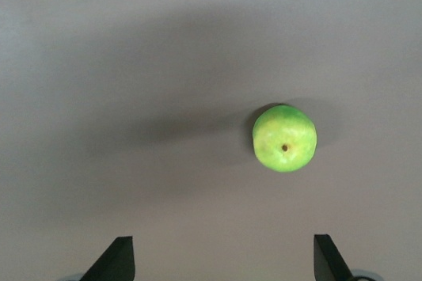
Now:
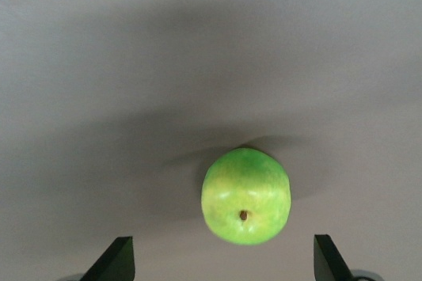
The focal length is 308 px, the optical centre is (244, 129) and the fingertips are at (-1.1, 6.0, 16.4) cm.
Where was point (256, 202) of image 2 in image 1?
[295, 136]
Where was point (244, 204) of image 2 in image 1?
[286, 138]
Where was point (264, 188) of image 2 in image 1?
[300, 127]
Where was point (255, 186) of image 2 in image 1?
[294, 125]
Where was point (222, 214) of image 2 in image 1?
[270, 146]
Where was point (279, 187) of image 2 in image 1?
[310, 127]
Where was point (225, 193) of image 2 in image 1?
[273, 131]
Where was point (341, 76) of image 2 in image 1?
[351, 56]
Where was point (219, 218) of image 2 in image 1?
[268, 149]
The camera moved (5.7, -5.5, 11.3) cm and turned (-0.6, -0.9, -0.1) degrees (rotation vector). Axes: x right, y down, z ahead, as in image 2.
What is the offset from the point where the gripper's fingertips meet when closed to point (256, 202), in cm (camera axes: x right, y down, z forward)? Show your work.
Match in image 1: (295, 136)
Lens distortion: small
Corrected for the turn = (295, 136) rotated by (0.6, 0.9, 0.1) degrees = (300, 133)
Parallax in y = 133 - 202 = -69 px
Pixels from centre = 133 - 129 = 4 px
Depth = (focal length * move down - pixels from centre * move ahead) / parallax = (308 * (-5.5) - 4 * 11.3) / (-69) = (-1694 - 45.2) / (-69) = -1739.2 / (-69) = 25.2 cm
Right of the camera = (x - centre x) * depth / focal length = (256 - 244) * 25.2 / 308 = 1.0 cm
Down from the camera = (y - centre y) * depth / focal length = (202 - 129) * 25.2 / 308 = 6.0 cm
Offset = (right, down, depth) - fingertips = (1.0, 6.0, 25.2) - (-1.1, 6.0, 16.4) = (2.1, 0.0, 8.8) cm
Between the fingers? no
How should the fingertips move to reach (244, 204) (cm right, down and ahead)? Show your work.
Match in image 1: (286, 138)
Lens distortion: small
Corrected for the turn = (286, 138) rotated by (0.6, 0.9, 0.1) degrees = (291, 135)
Parallax in y = 135 - 204 = -69 px
Pixels from centre = 135 - 129 = 6 px
Depth = (focal length * move down - pixels from centre * move ahead) / parallax = (308 * (-5.5) - 6 * 11.3) / (-69) = (-1694 - 67.8) / (-69) = -1761.8 / (-69) = 25.5 cm
Right of the camera = (x - centre x) * depth / focal length = (244 - 244) * 25.5 / 308 = 0.0 cm
Down from the camera = (y - centre y) * depth / focal length = (204 - 129) * 25.5 / 308 = 6.2 cm
Offset = (right, down, depth) - fingertips = (0.0, 6.2, 25.5) - (-1.1, 6.0, 16.4) = (1.1, 0.2, 9.1) cm
Between the fingers? no
